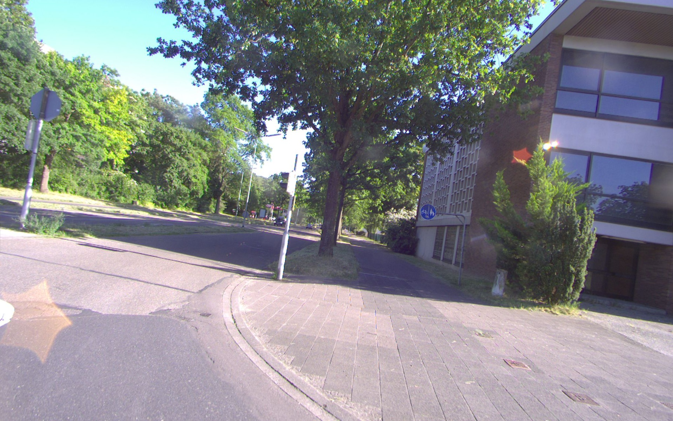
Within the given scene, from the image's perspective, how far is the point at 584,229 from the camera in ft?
30.3

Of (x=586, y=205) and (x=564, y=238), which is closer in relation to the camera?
(x=564, y=238)

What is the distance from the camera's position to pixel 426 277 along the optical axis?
14.8 meters

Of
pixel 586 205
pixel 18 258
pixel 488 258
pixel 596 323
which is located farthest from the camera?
pixel 488 258

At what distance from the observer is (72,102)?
28024 mm

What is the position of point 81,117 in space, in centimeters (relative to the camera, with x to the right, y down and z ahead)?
(-2431, -938, 3282)

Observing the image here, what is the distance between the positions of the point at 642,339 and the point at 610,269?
7241 mm

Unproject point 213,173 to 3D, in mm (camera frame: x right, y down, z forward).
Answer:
(-23390, -8319, 64948)

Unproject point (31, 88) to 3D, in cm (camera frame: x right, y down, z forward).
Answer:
(-2240, -918, 2524)

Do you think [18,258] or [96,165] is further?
[96,165]

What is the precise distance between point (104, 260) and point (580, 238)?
12073 millimetres

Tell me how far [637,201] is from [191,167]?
53066 millimetres

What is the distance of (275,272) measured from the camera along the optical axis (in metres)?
11.1

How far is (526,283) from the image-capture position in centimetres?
1027

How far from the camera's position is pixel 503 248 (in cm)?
1080

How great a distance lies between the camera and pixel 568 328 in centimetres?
805

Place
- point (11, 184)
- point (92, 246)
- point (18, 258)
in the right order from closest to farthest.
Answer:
point (18, 258), point (92, 246), point (11, 184)

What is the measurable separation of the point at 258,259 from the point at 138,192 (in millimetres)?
40893

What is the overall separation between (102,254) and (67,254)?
2.66ft

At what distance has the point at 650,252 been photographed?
13.4 metres

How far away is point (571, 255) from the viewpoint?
941 centimetres

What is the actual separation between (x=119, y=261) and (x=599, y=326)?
1198cm

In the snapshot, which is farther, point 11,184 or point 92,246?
point 11,184
